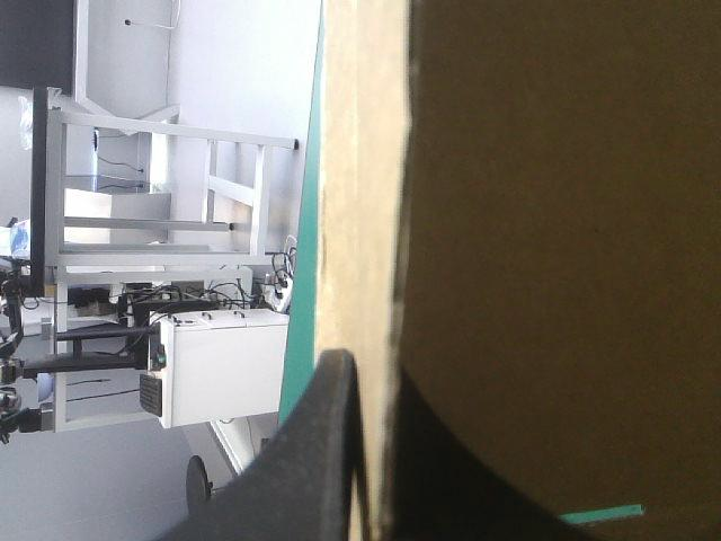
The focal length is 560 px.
### At what distance from the camera does point 370,471 appear? Give it in centimetres. Roughly is fine. Format: JSON
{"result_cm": 9}

### Work out which of point 126,27 and point 260,225 is closer to the camera. Format: JSON
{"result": "point 260,225"}

### Estimate the camera's range to point 158,107. Give it in centimetres. Roughly is fine. Format: JSON
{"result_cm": 397}

### I want to know how far point 41,38 is from point 55,398. Give it in centimetres. Roughly is fine. Format: JSON
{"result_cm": 174}

### distance camera point 55,398
Give it in centimetres. Roughly is fine. Format: JSON
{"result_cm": 238}

